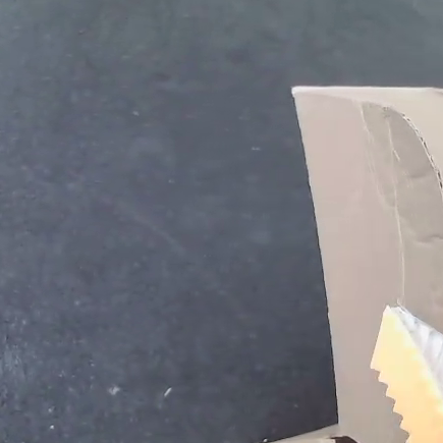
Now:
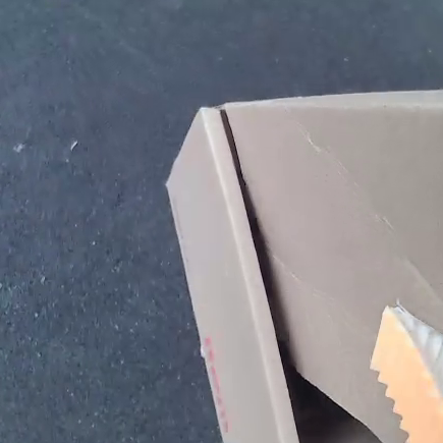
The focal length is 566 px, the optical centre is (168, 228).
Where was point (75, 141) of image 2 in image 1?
[170, 388]
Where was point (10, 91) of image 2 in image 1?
[103, 331]
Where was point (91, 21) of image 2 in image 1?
[182, 257]
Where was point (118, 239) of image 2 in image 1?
out of view
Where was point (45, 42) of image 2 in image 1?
[136, 278]
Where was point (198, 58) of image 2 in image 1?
[284, 301]
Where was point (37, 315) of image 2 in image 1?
out of view
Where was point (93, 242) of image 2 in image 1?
out of view
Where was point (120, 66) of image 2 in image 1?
[212, 310]
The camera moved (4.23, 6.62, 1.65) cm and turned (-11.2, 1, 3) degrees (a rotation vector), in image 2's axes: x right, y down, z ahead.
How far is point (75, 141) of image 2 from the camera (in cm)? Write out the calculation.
Match in image 1: (170, 388)
Lens distortion: too large to triangulate
Depth ≈ 26.0 cm
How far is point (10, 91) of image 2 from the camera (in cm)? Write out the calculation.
Match in image 1: (103, 331)
Lens distortion: too large to triangulate
Depth ≈ 26.1 cm
